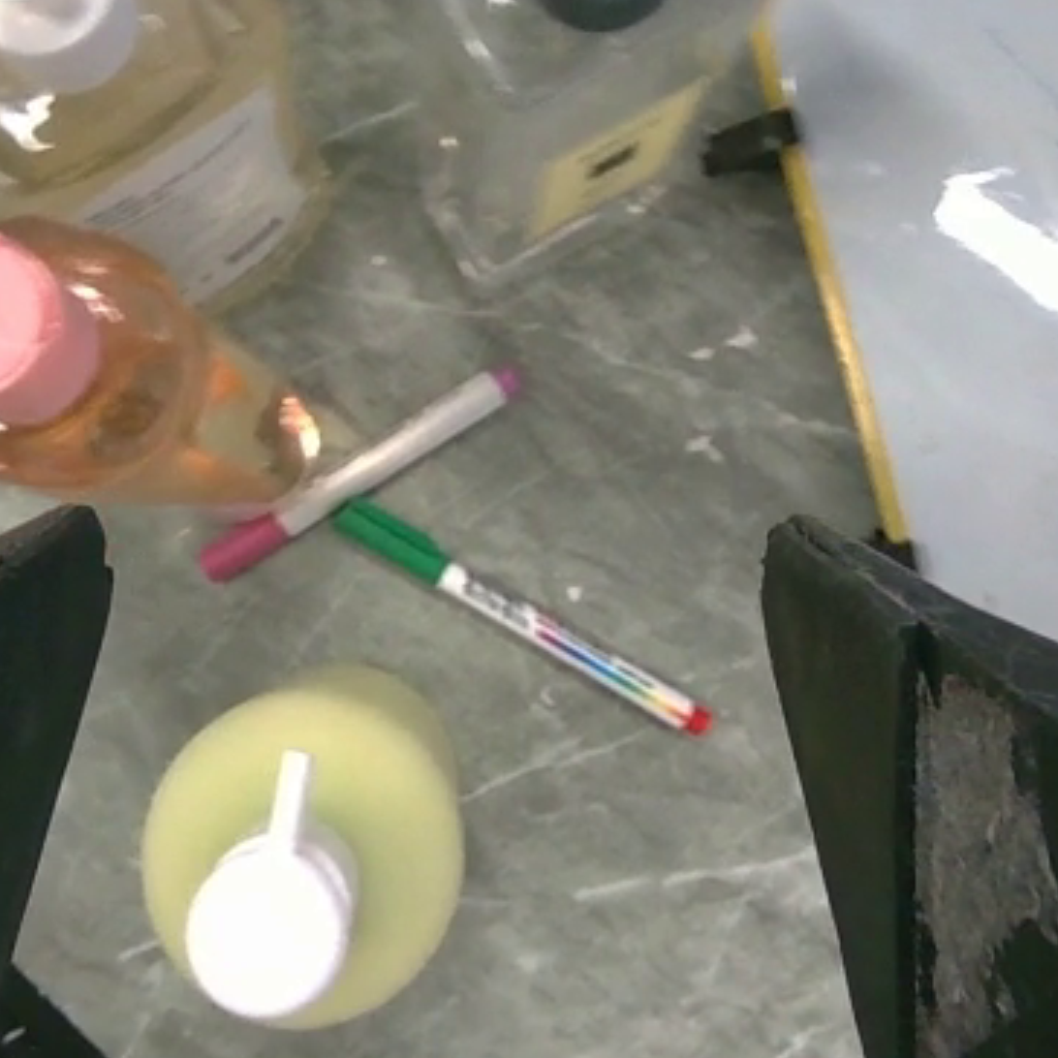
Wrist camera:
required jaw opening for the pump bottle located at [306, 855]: 7.4 centimetres
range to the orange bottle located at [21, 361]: 19.3 centimetres
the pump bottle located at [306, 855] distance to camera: 21.9 centimetres
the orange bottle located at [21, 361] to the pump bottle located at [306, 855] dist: 10.7 centimetres
